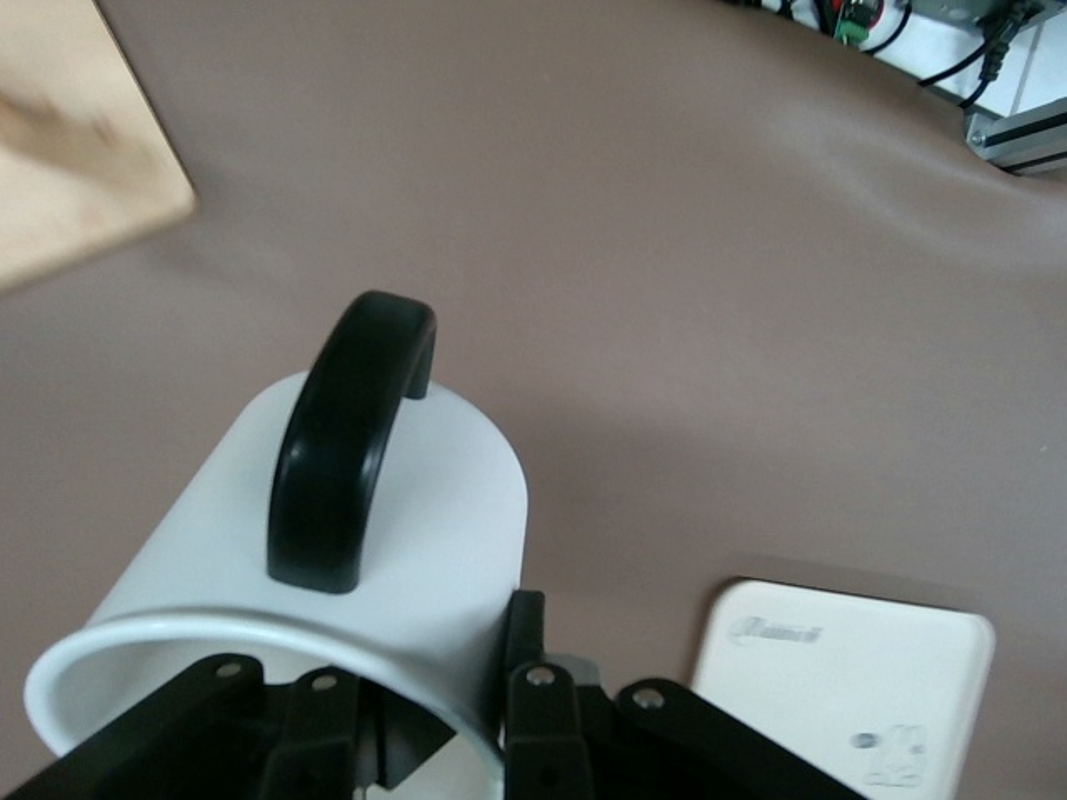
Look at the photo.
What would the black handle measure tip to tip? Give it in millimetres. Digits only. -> 57
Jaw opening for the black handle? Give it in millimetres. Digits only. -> 16
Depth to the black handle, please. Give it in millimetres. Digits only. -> 115
